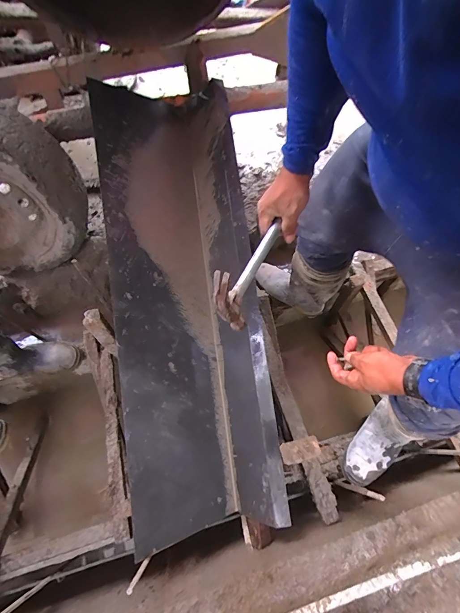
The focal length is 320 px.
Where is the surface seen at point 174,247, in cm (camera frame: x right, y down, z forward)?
(-16.6, -17.6, 97.0)

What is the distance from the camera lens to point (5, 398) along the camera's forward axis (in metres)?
1.275

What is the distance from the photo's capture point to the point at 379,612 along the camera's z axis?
0.736 metres

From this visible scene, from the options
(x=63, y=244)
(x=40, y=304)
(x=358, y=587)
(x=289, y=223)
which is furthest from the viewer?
(x=40, y=304)

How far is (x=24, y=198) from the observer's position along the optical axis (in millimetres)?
864

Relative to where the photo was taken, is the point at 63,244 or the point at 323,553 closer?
the point at 323,553

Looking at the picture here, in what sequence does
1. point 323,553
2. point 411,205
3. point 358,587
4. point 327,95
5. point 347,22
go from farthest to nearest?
point 323,553 > point 358,587 > point 327,95 > point 411,205 > point 347,22

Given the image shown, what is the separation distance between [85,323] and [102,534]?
592mm

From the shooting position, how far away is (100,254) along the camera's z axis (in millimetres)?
1185

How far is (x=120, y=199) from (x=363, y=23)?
0.753 meters

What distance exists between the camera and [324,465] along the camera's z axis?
990 millimetres

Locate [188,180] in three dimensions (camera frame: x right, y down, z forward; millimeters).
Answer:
(-130, -394, 1019)

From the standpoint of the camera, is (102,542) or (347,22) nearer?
(347,22)

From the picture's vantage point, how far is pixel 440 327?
533 mm

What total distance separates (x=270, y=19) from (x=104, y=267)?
1022 millimetres

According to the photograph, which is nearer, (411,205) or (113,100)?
(411,205)

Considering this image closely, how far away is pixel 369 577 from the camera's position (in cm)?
76.5

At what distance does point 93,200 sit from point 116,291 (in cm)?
62.2

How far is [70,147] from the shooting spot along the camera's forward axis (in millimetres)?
1280

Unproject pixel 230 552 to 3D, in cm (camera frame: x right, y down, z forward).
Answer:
(0.1, 69.7, 91.8)

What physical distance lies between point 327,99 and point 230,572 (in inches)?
40.83

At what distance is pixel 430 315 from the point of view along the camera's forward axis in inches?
22.10

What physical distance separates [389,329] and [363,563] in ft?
2.253
